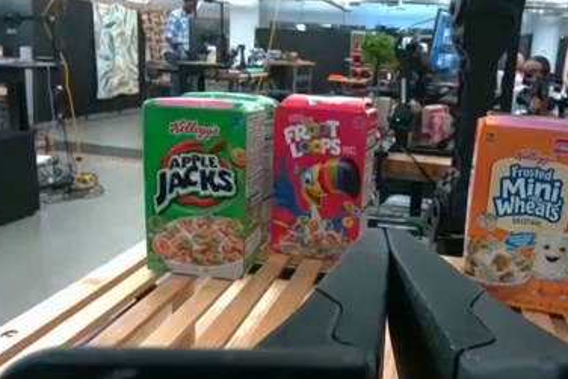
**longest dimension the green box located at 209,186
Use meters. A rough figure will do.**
approximately 0.13 meters

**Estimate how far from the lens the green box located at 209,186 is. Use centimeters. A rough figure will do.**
approximately 33 centimeters

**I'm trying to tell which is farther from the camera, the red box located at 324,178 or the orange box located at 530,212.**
the red box

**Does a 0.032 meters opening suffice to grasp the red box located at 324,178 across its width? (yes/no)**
no

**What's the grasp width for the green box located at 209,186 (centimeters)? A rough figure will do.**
approximately 9 centimeters

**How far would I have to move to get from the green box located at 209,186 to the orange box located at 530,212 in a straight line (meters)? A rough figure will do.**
approximately 0.21 meters

